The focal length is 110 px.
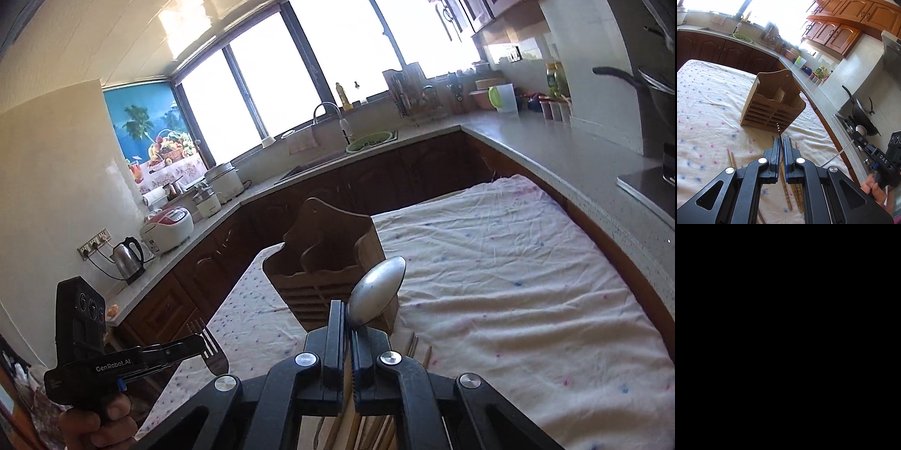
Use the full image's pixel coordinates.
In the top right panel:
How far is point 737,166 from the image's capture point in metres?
0.191

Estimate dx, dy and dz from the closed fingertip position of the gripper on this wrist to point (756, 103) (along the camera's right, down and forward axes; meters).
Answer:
(-0.067, -0.057, 0.114)

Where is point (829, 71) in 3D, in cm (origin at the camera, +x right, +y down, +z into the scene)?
(54.5, -53.2, 125.6)

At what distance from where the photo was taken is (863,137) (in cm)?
18.6

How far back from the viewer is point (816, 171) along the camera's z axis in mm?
68

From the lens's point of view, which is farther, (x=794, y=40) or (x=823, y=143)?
(x=794, y=40)

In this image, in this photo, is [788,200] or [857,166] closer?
[788,200]

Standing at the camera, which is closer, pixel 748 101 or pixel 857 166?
pixel 748 101

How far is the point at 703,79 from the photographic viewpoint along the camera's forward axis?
0.296 metres

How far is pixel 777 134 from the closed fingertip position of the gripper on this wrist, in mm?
218

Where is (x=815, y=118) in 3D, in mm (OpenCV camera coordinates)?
(158, 40, 614)

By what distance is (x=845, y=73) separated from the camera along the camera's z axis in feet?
2.883

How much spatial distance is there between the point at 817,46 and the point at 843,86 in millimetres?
957

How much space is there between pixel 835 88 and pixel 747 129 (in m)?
0.918

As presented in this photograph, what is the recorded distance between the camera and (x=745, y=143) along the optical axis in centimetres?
24.8

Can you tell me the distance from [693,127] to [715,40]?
3.810ft

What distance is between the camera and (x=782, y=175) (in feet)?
0.780

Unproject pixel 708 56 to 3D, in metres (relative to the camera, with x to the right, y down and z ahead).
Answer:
(-0.912, -0.657, 0.844)

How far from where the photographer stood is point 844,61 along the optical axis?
89.2cm

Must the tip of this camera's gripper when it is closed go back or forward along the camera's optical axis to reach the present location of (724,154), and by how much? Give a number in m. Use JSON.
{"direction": "forward", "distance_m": 0.062}

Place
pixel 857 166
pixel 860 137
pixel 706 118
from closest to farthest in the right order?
pixel 860 137
pixel 706 118
pixel 857 166

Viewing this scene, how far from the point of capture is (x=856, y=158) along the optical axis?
46.2 cm

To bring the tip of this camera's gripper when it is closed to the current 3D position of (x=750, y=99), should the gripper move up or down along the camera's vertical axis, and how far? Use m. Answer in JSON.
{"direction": "up", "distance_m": 0.067}

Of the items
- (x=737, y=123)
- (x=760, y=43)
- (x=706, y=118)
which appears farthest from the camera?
(x=760, y=43)

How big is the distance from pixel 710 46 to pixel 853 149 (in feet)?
5.202

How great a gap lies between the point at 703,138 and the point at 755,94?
162mm

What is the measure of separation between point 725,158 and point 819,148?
14.22 inches
